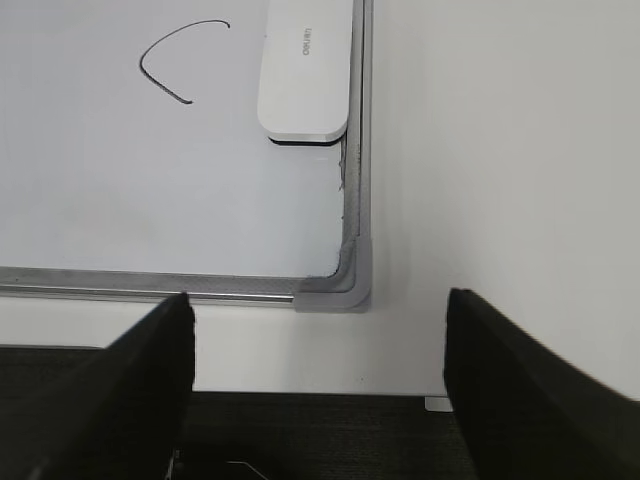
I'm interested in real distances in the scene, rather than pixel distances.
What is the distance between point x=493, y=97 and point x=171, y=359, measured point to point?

12.8 inches

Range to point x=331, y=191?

13.0 inches

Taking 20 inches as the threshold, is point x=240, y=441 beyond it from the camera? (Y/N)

Y

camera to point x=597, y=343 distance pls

11.7 inches

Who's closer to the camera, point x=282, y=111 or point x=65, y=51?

point x=282, y=111

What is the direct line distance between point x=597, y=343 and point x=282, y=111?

9.5 inches

